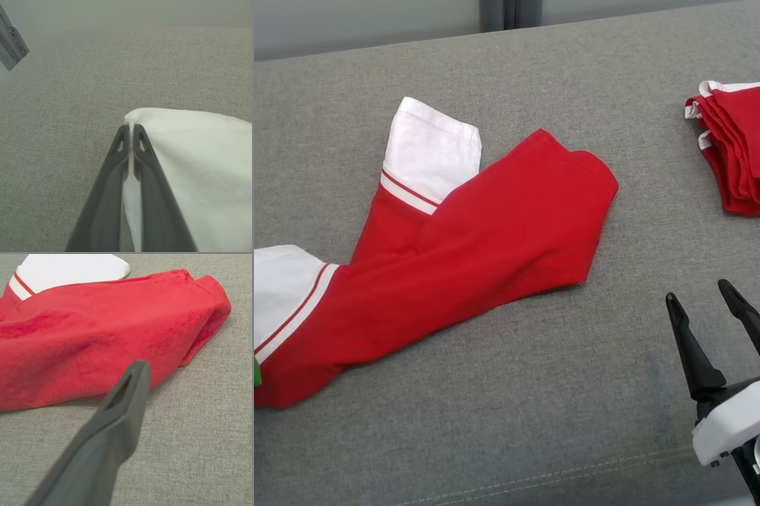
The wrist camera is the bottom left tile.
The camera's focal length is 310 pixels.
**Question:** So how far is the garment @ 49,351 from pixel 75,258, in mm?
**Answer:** The distance separating the garment @ 49,351 and pixel 75,258 is roughly 163 mm.

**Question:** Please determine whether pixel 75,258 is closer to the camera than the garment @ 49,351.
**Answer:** No.

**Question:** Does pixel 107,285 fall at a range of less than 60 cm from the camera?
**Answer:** Yes.

